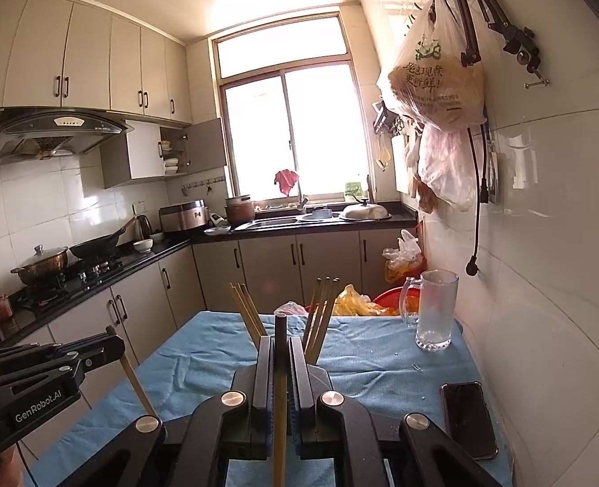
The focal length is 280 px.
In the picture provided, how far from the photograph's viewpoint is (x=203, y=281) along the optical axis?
1.842m

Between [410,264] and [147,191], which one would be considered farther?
[147,191]

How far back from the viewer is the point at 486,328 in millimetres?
582

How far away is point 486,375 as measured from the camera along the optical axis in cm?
53.1

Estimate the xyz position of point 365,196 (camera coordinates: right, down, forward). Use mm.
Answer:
(506, -364, 2048)

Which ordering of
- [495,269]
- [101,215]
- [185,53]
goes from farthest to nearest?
[185,53] → [101,215] → [495,269]

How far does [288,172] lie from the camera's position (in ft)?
6.354

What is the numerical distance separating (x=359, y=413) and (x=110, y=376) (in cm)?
138.4

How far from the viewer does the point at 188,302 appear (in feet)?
5.544

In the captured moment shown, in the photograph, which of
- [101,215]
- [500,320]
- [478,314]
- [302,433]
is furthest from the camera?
[101,215]

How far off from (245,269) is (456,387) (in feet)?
4.978

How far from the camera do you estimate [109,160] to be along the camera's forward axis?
1.528m

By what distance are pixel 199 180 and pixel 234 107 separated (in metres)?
0.725

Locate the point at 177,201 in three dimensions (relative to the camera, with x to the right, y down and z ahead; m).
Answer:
(-1.109, -0.403, 2.330)

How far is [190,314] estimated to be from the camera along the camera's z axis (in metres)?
1.703

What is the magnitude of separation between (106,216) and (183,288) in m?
0.808

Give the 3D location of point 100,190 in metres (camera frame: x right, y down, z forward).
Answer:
(-1.396, -0.421, 1.558)

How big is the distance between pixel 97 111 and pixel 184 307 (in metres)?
1.379

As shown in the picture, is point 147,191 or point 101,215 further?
point 147,191

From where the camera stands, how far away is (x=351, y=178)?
6.975 feet

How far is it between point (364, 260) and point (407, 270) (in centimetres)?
32.4

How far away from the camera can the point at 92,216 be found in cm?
148.1

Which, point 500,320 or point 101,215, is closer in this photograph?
point 500,320
